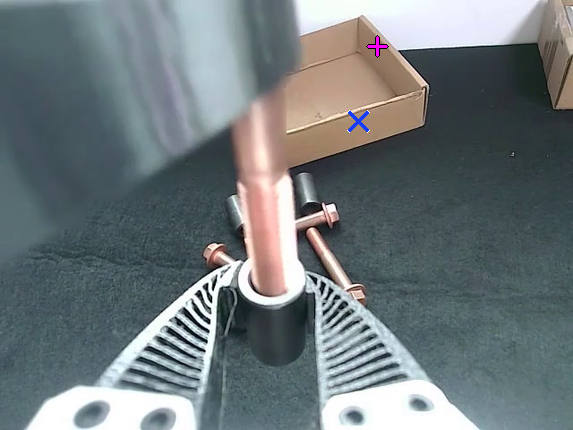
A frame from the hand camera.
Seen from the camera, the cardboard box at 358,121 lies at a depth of 344 mm.
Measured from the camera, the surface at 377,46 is 413 mm away.
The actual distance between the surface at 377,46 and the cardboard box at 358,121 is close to 118 mm.
